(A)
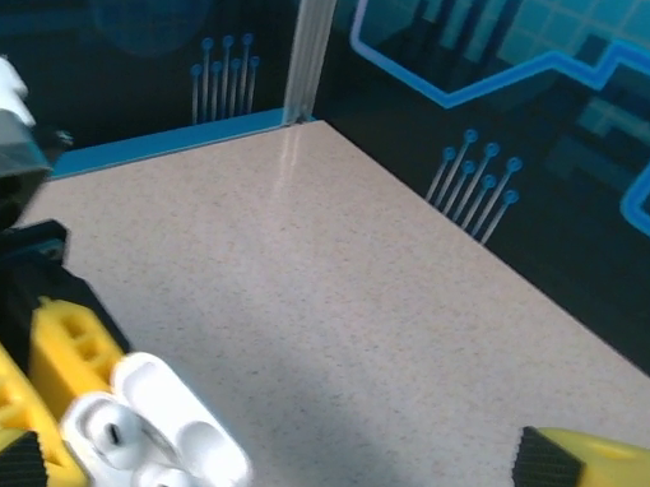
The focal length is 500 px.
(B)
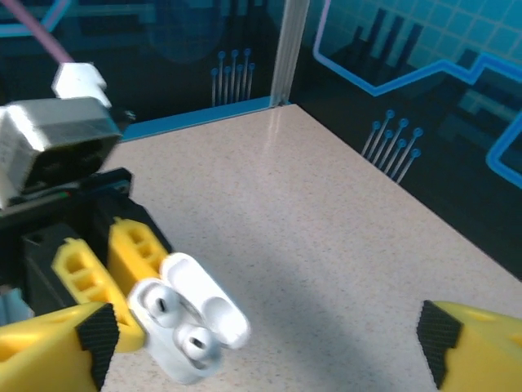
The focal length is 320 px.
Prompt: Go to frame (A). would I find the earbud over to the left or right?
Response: left

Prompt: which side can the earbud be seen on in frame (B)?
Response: left

